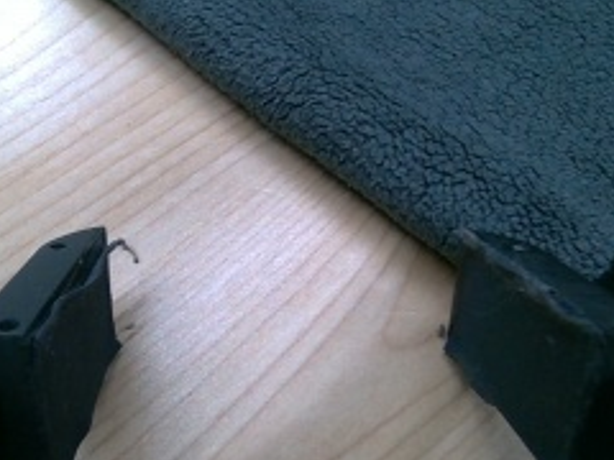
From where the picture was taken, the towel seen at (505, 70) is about one hundred forty-six millimetres away.
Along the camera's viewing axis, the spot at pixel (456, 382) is one hundred seven millimetres out.
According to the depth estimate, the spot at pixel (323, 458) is ninety-six millimetres from the camera.
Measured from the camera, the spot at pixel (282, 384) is one hundred two millimetres away.
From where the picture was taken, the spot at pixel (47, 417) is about sixty-two millimetres away.
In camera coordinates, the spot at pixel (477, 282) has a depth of eighty-nine millimetres.
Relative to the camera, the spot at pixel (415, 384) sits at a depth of one hundred five millimetres.
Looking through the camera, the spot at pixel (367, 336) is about one hundred nine millimetres away.
